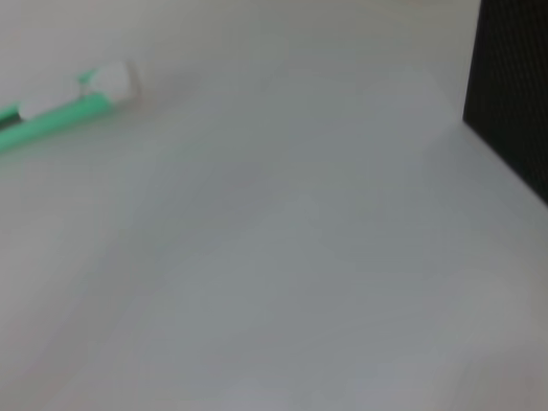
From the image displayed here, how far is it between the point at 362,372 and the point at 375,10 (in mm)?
140

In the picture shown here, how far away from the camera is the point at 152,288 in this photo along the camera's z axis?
0.238m

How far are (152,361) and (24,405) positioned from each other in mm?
50

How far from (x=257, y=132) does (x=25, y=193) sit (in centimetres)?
9.8

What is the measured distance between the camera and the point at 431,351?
0.210 m

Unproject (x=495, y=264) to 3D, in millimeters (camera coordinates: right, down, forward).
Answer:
(75, 20, 214)

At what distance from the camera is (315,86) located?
248mm

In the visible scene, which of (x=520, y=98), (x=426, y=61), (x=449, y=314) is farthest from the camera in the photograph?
(x=426, y=61)

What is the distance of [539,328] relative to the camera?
20.5cm

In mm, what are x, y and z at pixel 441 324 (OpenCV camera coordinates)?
(57, 40, 212)

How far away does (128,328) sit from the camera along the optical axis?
23.6 cm

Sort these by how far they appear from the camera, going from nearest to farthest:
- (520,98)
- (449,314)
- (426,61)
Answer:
(520,98), (449,314), (426,61)

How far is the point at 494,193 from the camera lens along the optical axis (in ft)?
0.725

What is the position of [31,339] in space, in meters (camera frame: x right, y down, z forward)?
(-0.091, 0.050, 0.243)

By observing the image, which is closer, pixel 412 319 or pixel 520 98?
pixel 520 98

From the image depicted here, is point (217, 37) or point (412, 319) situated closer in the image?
point (412, 319)

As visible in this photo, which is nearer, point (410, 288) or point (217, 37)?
point (410, 288)

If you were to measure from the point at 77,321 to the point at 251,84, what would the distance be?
0.113 meters

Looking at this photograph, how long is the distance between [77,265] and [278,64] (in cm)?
11.1

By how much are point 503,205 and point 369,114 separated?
0.059 metres

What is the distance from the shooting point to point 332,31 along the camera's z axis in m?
0.254

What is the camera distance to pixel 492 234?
0.217m

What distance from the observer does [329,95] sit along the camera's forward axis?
0.246 metres
